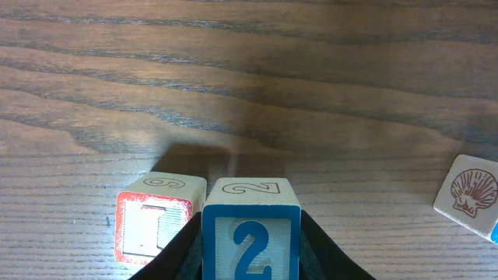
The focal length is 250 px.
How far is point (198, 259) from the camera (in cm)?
8.2
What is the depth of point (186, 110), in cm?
12.1
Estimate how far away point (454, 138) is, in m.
0.120
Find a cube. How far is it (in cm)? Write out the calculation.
Position in the image: (251, 212)
Endpoints: (202, 229), (299, 229)
Span in the image = 299 - 202 = 97 px
Real span ≈ 3.0 cm
Distance from the camera = focal length * real span / span in the image = 250 * 3.0 / 97 = 7.7 cm
